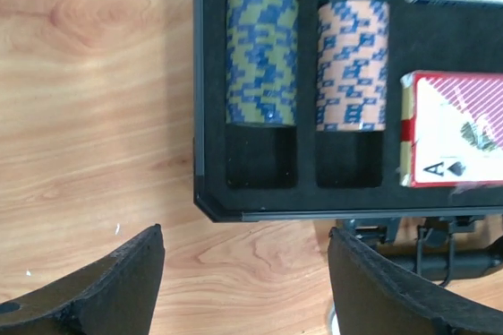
1. With 5 inches more along my pointing direction, would I still be short of the red-backed card deck seen at (475, 115)?
no
2. how much to nudge the hand left or right for the red-backed card deck seen at (475, 115)
I need it in inches. Digits only. Use signs: + is right.
+5.2
